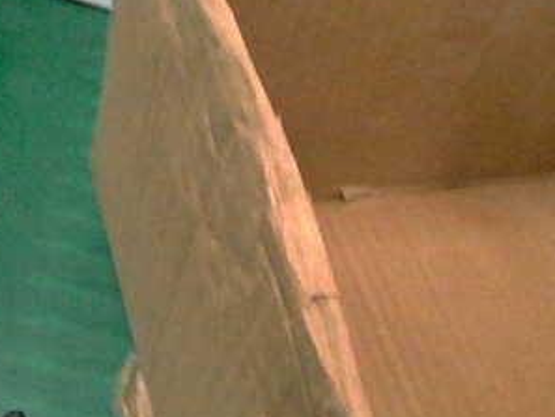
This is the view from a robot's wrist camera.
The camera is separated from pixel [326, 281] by 13.9 cm.
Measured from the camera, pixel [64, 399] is 30.9 cm away.
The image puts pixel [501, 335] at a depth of 38.3 cm.
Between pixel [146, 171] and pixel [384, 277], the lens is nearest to pixel [146, 171].
